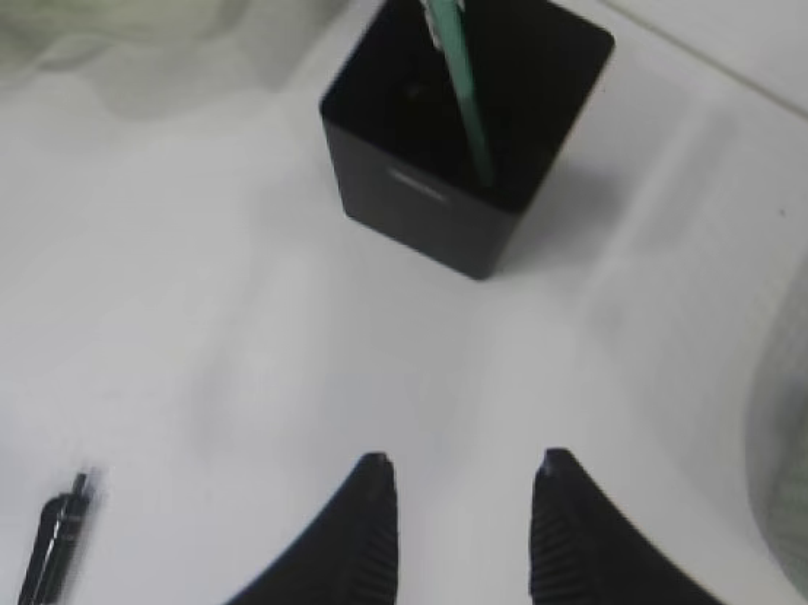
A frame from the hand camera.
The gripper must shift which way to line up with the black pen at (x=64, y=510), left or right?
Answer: Left.
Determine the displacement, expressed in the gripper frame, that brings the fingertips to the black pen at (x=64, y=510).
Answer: Left 0.154 m; down 0.113 m; forward 0.133 m.
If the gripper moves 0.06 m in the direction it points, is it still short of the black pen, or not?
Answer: Yep.
